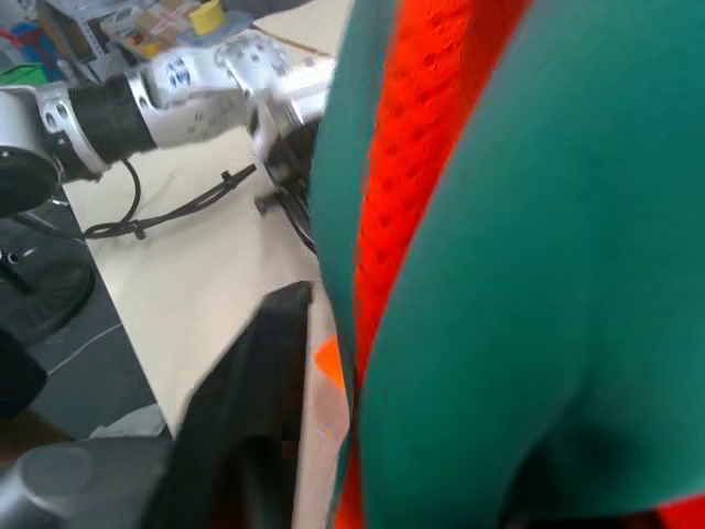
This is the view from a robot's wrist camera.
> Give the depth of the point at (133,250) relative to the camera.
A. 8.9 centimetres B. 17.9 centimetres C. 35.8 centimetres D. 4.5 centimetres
C. 35.8 centimetres
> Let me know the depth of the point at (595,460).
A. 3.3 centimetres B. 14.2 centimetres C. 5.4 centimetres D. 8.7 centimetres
C. 5.4 centimetres
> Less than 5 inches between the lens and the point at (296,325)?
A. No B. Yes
B. Yes
